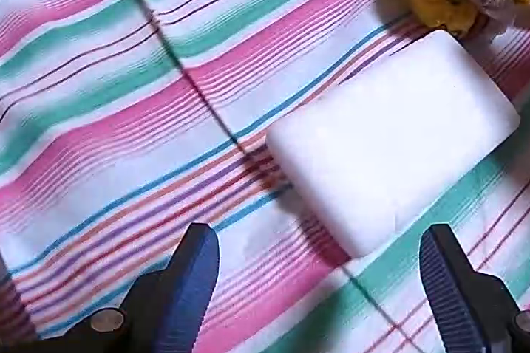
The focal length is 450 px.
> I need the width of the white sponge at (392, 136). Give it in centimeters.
5.7 cm
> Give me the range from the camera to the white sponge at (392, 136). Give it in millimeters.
169 mm
